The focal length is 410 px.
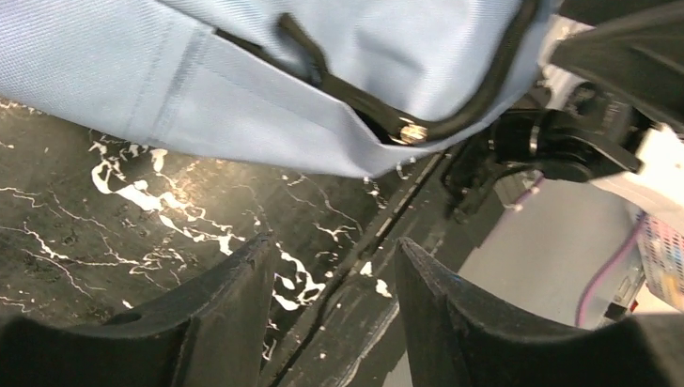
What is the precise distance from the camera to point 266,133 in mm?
199

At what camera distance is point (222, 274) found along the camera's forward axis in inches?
3.93

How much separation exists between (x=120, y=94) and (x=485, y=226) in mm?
431

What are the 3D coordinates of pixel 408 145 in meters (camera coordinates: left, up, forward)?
(-0.034, 0.024, 0.206)

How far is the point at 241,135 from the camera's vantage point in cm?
19.8

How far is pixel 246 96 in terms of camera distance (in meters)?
0.187

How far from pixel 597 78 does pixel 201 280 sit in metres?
0.222

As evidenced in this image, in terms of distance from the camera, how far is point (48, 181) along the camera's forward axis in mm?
258

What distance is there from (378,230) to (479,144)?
0.510 ft

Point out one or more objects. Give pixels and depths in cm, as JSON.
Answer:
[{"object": "bag", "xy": [183, 48], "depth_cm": 16.9}]

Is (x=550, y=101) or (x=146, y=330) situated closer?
(x=146, y=330)

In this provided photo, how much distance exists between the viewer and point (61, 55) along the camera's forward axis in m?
0.157

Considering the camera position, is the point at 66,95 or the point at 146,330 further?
the point at 66,95

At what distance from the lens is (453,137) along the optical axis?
0.223 metres

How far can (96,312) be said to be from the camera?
287mm

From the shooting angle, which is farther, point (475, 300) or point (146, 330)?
point (475, 300)

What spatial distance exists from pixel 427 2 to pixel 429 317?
0.170 meters

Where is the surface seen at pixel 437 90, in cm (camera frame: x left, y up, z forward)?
(-5.0, 5.4, 21.1)
